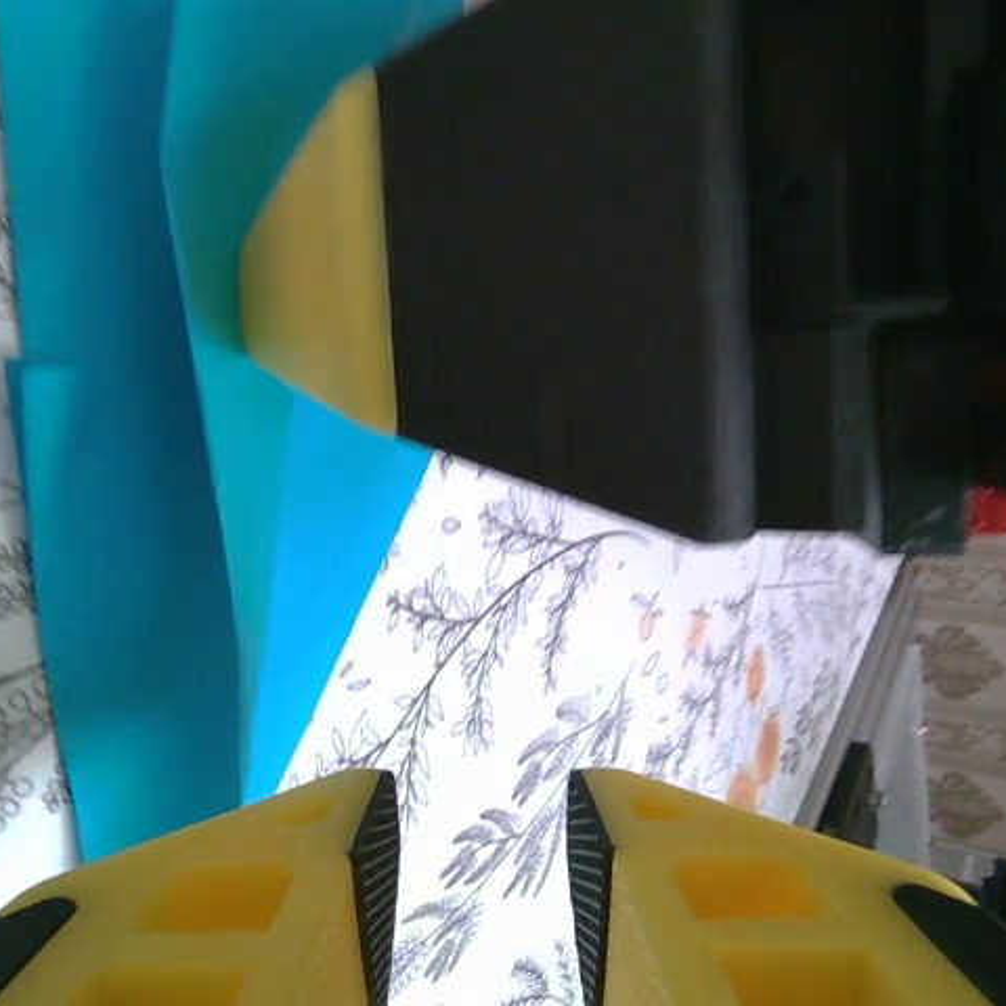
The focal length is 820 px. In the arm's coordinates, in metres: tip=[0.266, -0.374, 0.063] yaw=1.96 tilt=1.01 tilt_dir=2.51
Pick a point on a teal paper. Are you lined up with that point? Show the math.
Teal paper: at (315, 491)
Where the gripper would land, going straight down: (232, 741)
Gap right in the picture ≈ 0.016 m
Gap up in the picture ≈ 0.038 m
Picture right, in the arm's axes = (cos(yaw), sin(yaw)) = (cos(1.96), sin(1.96)) = (-0.379, 0.925)
Picture up, in the arm's axes = (-sin(yaw), cos(yaw)) = (-0.925, -0.379)
Move = gap right · picture right + gap up · picture up = 0.016 · (-0.379, 0.925) + 0.038 · (-0.925, -0.379) = (-0.041, 0.000) m
Target = tip + move = (0.266, -0.374) + (-0.041, 0.000) = (0.225, -0.374) m
Distance to move = √((-0.041)² + 0.000²) = 0.041 m
Lined up (within 0.02 m)? 0.041 ≥ 0.02, so no
